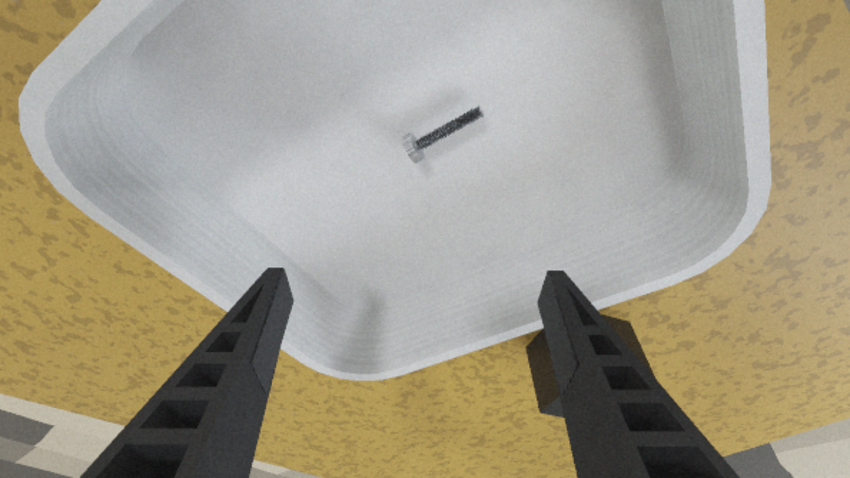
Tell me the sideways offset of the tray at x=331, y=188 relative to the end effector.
Left 1.2 in
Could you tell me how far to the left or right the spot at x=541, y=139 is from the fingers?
Right 1.6 in
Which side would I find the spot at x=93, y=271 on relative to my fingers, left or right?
Left
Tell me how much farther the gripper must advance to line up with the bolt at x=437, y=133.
Approx. 1.4 in
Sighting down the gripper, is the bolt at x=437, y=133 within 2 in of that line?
Yes
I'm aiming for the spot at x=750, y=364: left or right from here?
Right
